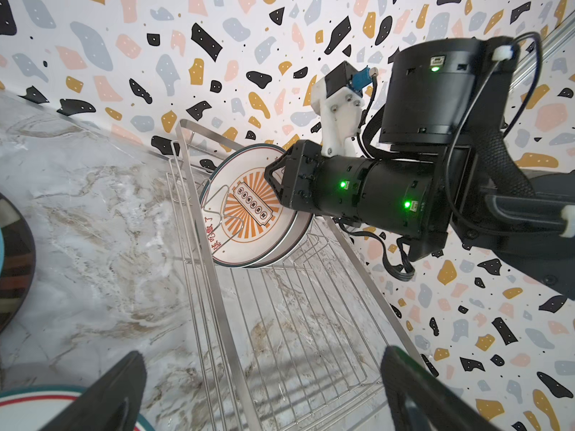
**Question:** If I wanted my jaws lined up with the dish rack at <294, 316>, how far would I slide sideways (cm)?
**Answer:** right by 5.3

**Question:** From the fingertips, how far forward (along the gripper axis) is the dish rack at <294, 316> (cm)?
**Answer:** 22.9

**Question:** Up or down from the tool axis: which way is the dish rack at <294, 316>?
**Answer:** down

